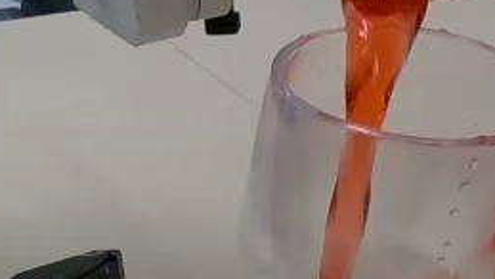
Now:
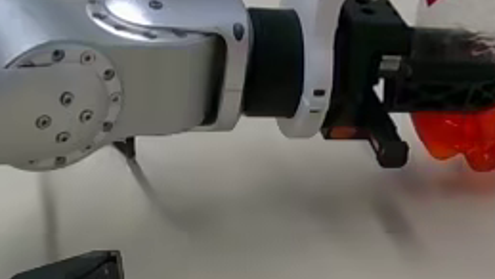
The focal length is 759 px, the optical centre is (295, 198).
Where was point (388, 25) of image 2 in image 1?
moved
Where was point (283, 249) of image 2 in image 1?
out of view
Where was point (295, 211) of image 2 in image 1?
out of view
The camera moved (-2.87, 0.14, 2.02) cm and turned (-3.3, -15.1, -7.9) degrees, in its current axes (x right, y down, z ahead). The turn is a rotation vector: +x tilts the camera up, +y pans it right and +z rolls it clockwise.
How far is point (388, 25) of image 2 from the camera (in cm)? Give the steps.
Same point in image 1: it moved, so can't triangulate
Depth by eye ≈ 33.6 cm
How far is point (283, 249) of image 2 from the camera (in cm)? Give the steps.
Same point in image 1: out of view, so can't triangulate
Depth by eye ≈ 34.8 cm
